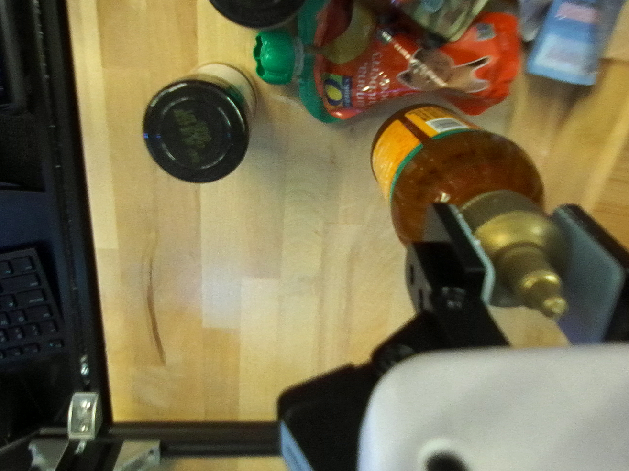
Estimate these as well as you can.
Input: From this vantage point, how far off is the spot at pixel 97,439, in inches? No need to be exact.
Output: ~15 in
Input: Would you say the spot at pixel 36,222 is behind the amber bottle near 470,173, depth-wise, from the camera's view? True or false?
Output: True
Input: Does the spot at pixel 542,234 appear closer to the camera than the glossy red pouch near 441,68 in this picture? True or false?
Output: True
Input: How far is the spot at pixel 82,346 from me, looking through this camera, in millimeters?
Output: ~379 mm
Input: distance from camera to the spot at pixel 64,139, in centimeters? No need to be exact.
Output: ~31 cm
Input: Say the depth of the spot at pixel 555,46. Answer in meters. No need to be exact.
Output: ~0.27 m
